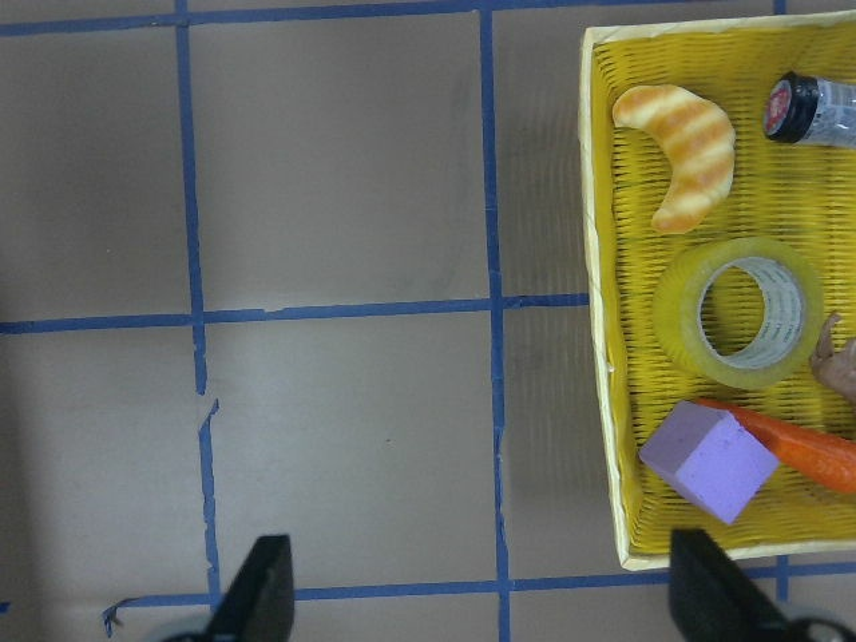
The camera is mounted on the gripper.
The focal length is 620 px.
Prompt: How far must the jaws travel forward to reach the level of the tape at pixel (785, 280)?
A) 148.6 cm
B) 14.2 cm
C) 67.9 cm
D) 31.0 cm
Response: D) 31.0 cm

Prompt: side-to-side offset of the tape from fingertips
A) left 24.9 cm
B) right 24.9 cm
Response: B) right 24.9 cm

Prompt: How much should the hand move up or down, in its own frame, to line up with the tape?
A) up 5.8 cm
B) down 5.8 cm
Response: A) up 5.8 cm

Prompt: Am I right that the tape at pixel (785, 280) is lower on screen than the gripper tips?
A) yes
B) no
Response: B) no

